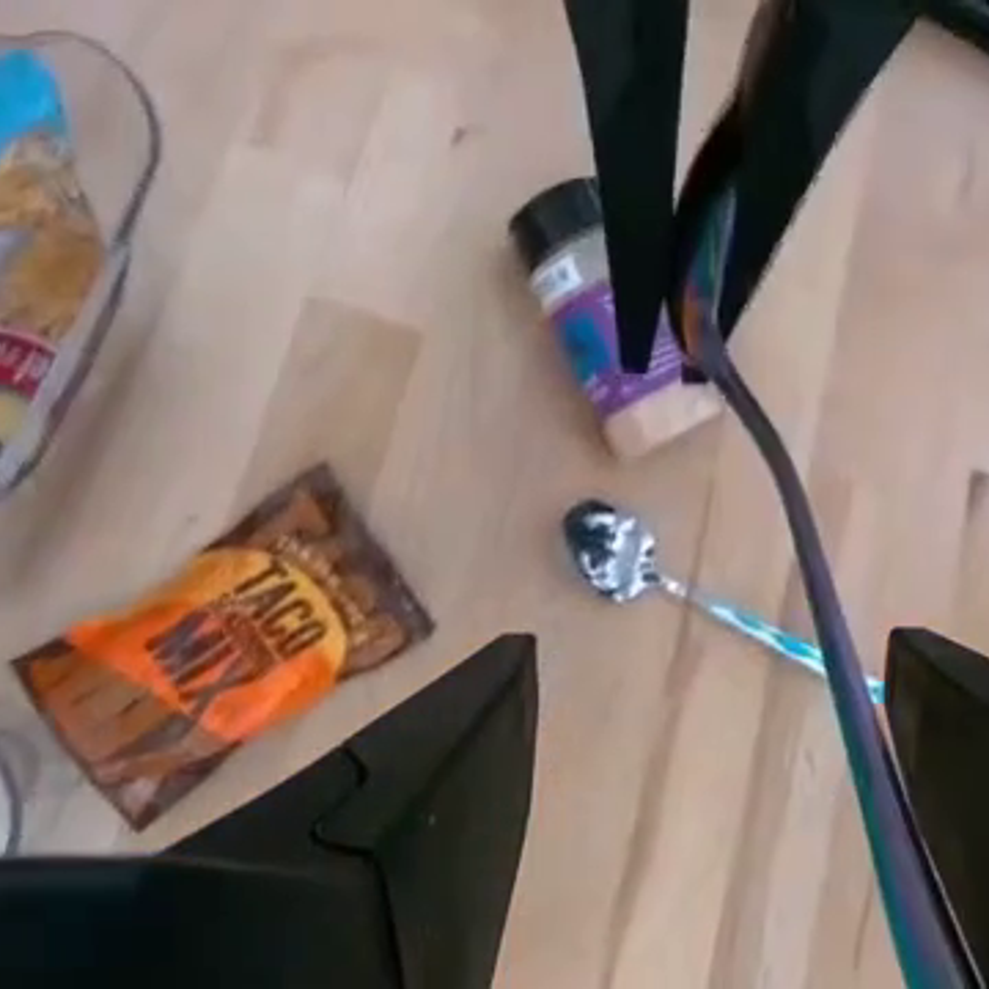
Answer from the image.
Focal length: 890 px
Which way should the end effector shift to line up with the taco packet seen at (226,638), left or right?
left
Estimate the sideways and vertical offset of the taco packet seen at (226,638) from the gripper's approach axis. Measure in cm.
14.7 left; 9.2 down
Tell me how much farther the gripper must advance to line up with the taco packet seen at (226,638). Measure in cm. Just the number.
17.3
